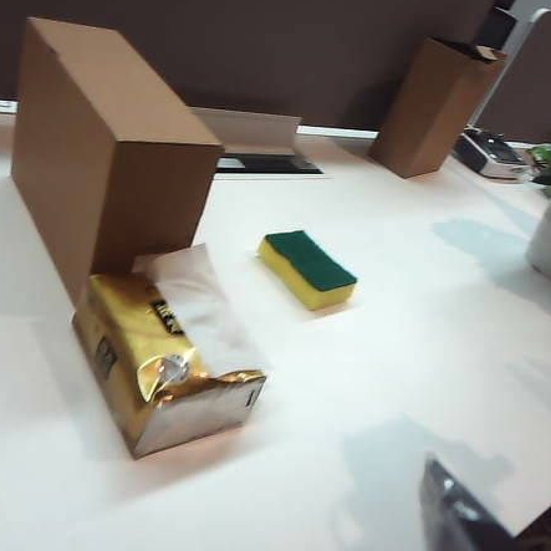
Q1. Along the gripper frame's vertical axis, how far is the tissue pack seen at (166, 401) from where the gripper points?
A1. 192 mm down

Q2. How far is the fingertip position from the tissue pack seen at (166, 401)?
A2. 296 mm

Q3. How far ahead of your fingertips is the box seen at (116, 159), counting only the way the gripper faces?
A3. 323 mm

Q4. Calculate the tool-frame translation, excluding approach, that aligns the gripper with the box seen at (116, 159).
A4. 94 mm to the left / 58 mm down

